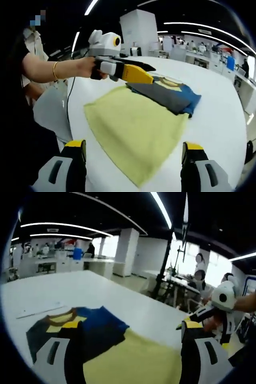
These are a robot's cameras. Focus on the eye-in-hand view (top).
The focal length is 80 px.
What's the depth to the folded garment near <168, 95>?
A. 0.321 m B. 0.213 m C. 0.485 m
A
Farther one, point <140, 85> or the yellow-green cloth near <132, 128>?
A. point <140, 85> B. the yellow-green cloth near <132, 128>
A
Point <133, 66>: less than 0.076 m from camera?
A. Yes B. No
B
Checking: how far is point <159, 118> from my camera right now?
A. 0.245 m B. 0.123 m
A
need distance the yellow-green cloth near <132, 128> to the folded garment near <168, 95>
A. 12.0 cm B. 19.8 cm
B
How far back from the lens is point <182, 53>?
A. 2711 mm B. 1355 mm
B
